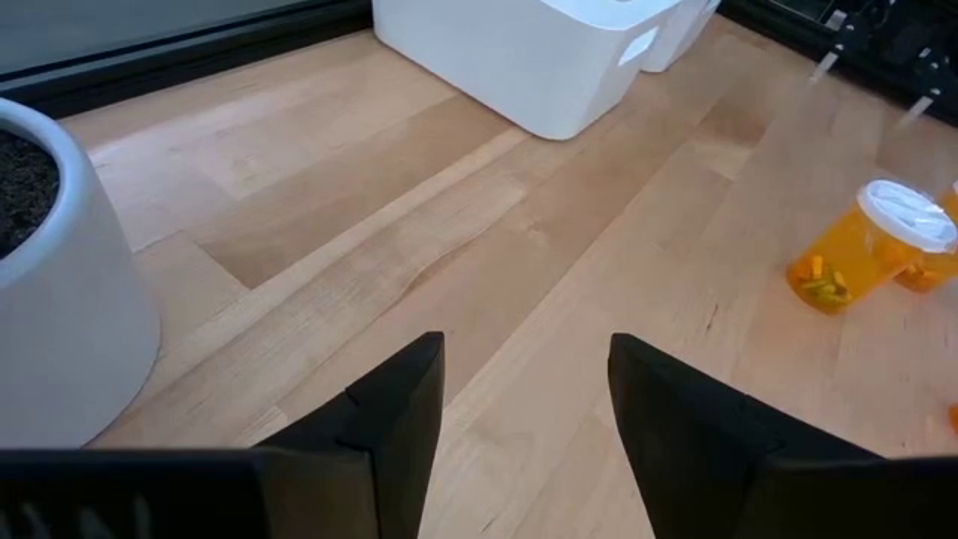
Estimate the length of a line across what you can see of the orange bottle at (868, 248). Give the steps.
True size ≈ 4.2 cm
Edge pixels: (847, 211), (886, 280)
Size in the image = √((886 - 847)² + (280 - 211)²) = 79 px
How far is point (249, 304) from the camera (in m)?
0.20
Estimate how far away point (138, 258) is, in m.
0.20
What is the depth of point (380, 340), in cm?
19.9
